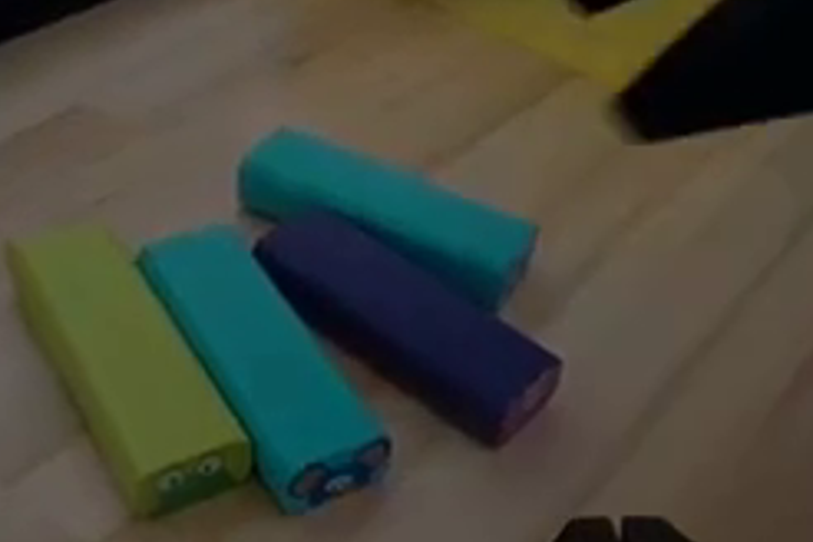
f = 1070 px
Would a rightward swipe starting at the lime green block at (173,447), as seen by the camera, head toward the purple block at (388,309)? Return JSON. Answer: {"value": "yes"}
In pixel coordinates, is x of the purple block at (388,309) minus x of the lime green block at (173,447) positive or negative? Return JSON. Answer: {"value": "positive"}
